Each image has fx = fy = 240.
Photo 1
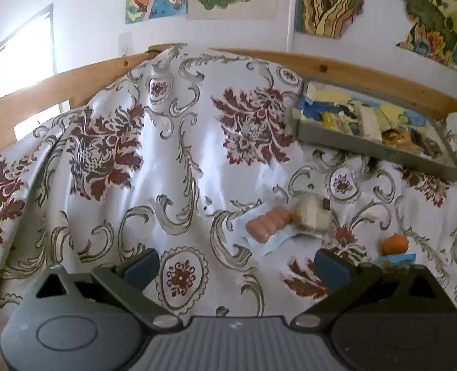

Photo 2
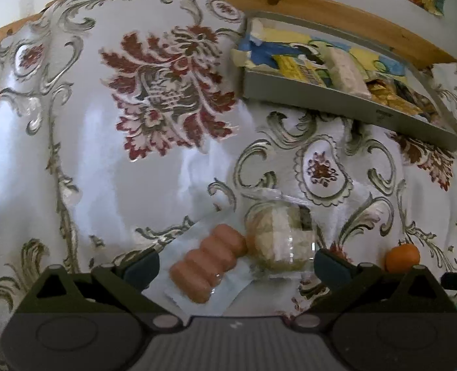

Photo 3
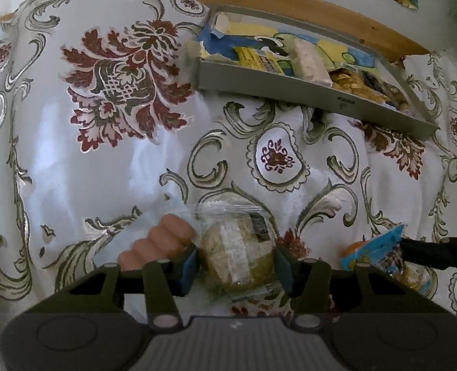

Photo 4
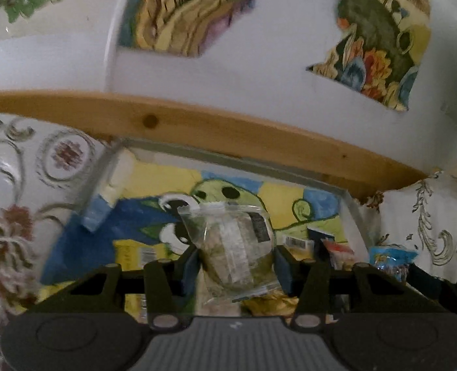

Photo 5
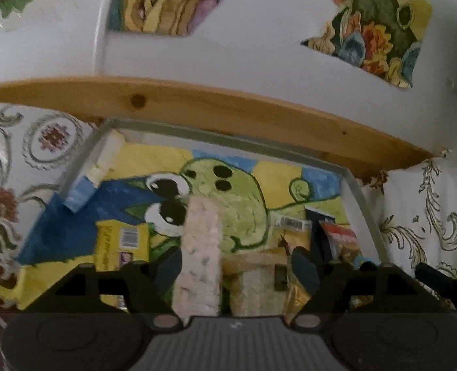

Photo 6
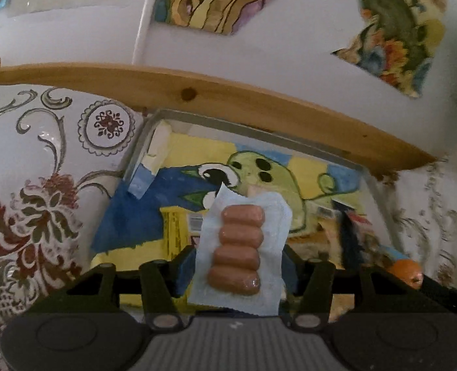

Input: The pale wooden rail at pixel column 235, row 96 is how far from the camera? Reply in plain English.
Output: The pale wooden rail at pixel column 235, row 96 lies at roughly 31.2 cm from the camera.
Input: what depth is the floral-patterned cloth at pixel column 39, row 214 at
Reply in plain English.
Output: The range from the camera to the floral-patterned cloth at pixel column 39, row 214 is 16.1 cm.
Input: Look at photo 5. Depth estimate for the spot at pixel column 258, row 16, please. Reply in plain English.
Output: Relative to the camera, the spot at pixel column 258, row 16 sits at a depth of 28.5 cm.
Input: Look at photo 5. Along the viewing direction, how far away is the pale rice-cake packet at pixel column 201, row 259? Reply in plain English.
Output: The pale rice-cake packet at pixel column 201, row 259 has a depth from the camera of 18.6 cm.
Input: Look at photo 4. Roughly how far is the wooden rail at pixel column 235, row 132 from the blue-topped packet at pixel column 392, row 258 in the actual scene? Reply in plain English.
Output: The distance from the wooden rail at pixel column 235, row 132 to the blue-topped packet at pixel column 392, row 258 is 23.8 cm.
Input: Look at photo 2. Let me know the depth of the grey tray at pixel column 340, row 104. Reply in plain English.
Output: By my estimate, the grey tray at pixel column 340, row 104 is 24.1 cm from the camera.
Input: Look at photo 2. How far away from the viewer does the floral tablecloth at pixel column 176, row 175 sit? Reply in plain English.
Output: By my estimate, the floral tablecloth at pixel column 176, row 175 is 20.4 cm from the camera.
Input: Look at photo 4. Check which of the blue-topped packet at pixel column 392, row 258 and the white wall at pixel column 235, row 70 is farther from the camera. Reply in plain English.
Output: Of the blue-topped packet at pixel column 392, row 258 and the white wall at pixel column 235, row 70, the one sitting further away is the white wall.
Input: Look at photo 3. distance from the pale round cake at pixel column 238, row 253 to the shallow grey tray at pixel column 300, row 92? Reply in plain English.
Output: The Euclidean distance from the pale round cake at pixel column 238, row 253 to the shallow grey tray at pixel column 300, row 92 measures 19.1 cm.
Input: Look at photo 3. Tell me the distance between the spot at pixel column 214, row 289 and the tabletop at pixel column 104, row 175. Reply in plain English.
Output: distance from the spot at pixel column 214, row 289 to the tabletop at pixel column 104, row 175 is roughly 12.5 cm
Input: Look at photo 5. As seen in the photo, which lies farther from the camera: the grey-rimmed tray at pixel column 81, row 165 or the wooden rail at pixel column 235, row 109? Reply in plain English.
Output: From the camera's viewpoint, the farther of the grey-rimmed tray at pixel column 81, row 165 and the wooden rail at pixel column 235, row 109 is the wooden rail.
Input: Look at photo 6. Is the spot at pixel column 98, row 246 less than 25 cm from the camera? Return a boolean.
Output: true
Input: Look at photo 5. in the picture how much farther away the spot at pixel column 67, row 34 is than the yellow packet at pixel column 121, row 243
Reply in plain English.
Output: Seen from the camera, the spot at pixel column 67, row 34 lies further off than the yellow packet at pixel column 121, row 243 by about 6.7 cm.
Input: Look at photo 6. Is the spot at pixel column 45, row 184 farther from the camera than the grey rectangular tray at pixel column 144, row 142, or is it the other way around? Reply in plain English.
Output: In terms of distance to the camera, between the spot at pixel column 45, row 184 and the grey rectangular tray at pixel column 144, row 142 the larger belongs to the grey rectangular tray at pixel column 144, row 142.
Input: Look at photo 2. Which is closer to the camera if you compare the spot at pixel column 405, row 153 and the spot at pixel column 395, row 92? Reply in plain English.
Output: Between the spot at pixel column 405, row 153 and the spot at pixel column 395, row 92, the one closer to the camera is the spot at pixel column 405, row 153.
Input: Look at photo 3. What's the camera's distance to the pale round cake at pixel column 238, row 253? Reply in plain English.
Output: The camera is separated from the pale round cake at pixel column 238, row 253 by 14.2 cm.
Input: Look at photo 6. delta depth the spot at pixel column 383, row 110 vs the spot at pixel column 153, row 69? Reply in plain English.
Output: The depth gap between the spot at pixel column 153, row 69 and the farther spot at pixel column 383, row 110 is 11.2 cm.
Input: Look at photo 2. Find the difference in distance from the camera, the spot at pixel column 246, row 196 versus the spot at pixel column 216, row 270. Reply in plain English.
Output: The range offset of the spot at pixel column 246, row 196 beyond the spot at pixel column 216, row 270 is 5.6 cm.
